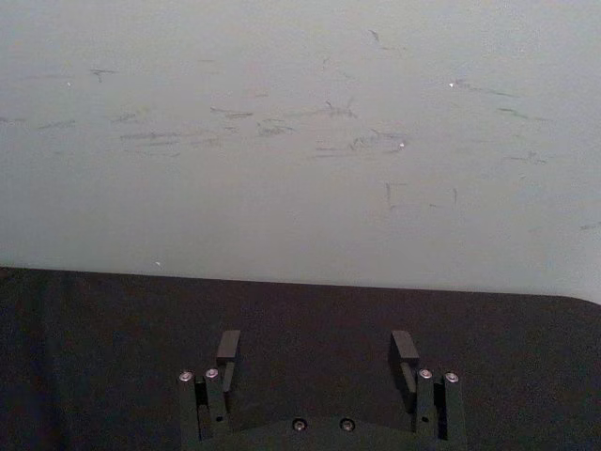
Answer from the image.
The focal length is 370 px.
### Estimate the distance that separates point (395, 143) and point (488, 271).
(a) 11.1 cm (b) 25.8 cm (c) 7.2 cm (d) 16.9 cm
d

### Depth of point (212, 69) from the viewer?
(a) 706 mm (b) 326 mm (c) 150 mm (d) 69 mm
b

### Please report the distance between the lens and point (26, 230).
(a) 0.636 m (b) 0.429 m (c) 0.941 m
b

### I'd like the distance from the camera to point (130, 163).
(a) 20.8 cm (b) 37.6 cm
b

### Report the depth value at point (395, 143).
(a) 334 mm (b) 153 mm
a

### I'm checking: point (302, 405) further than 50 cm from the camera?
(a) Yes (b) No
b

